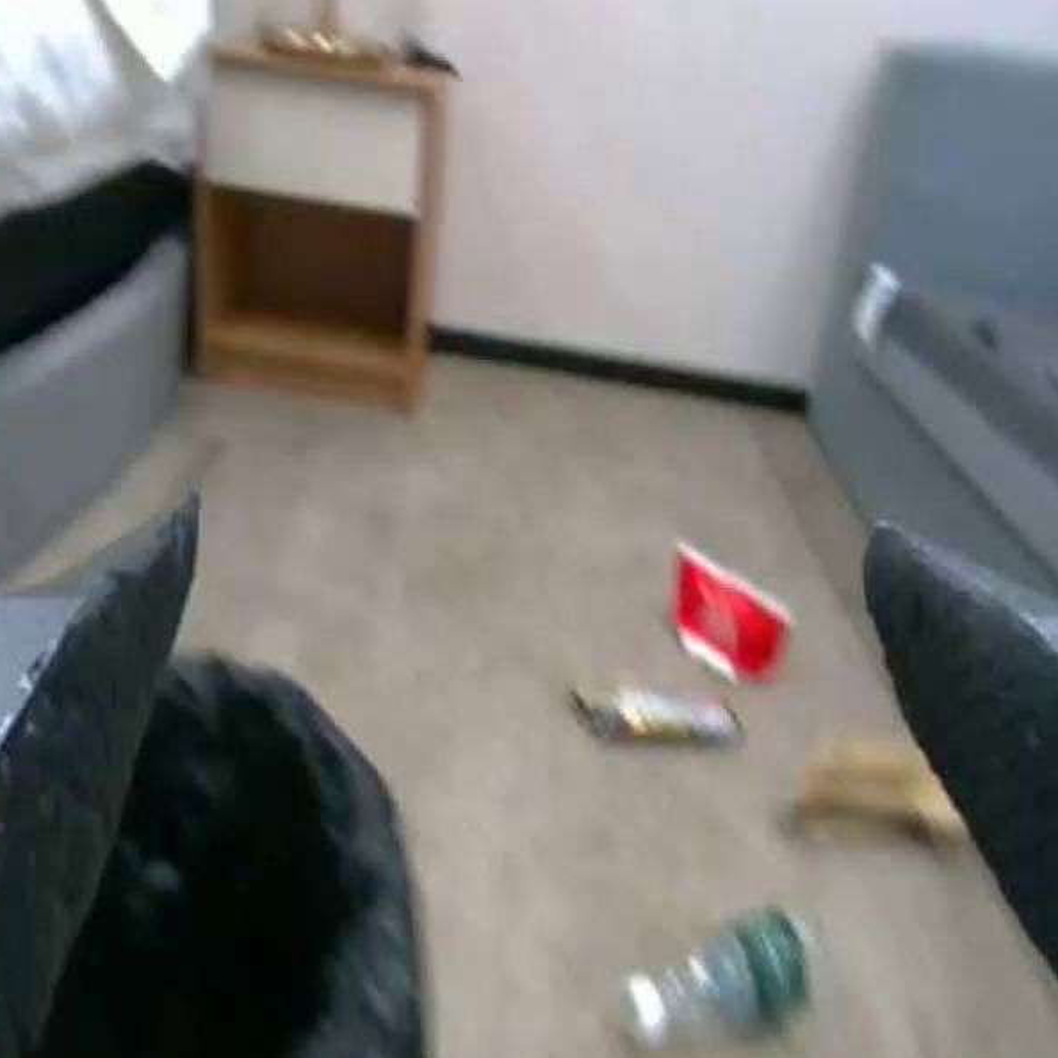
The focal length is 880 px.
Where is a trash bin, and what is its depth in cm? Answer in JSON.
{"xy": [246, 959], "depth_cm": 50.0}
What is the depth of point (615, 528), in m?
1.362
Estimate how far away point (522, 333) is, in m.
1.876
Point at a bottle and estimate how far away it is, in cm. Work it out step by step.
Pixel: (740, 985)
Edge pixels: (628, 1037), (808, 947)
Apparent span = √((808 - 628)² + (1037 - 947)²) = 201 px
True span ≈ 15.6 cm
Distance from the camera = focal length × true span / apparent span = 880 × 15.6 / 201 = 68.3 cm
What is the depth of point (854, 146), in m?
1.723
